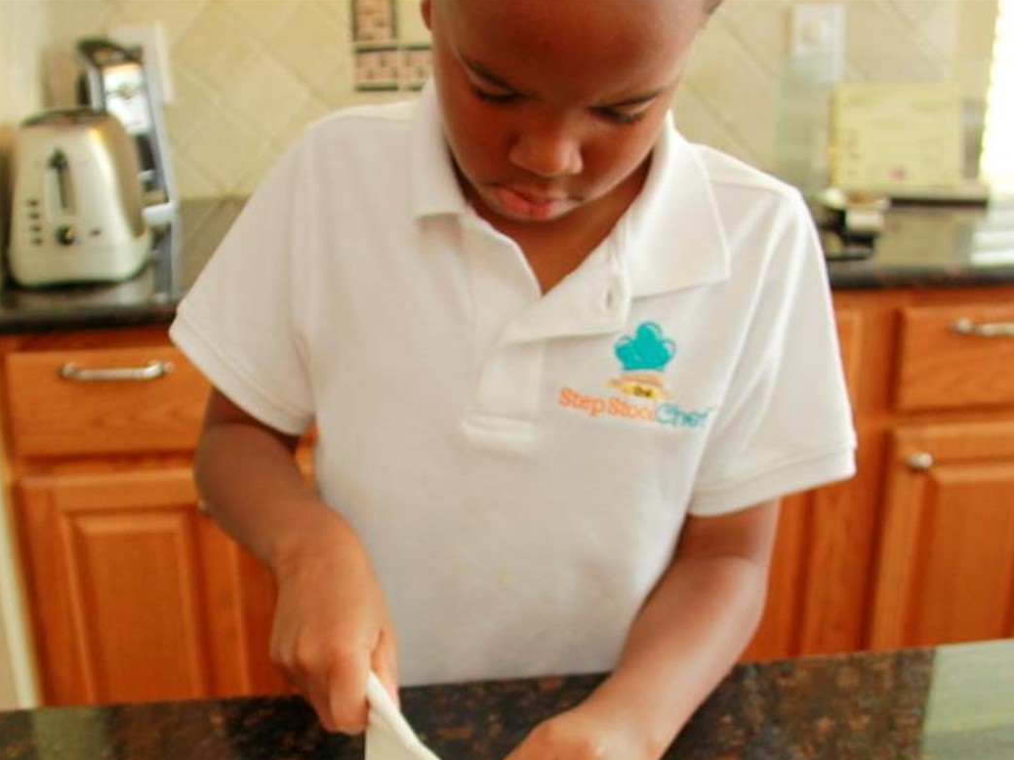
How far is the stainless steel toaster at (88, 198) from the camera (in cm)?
172.6
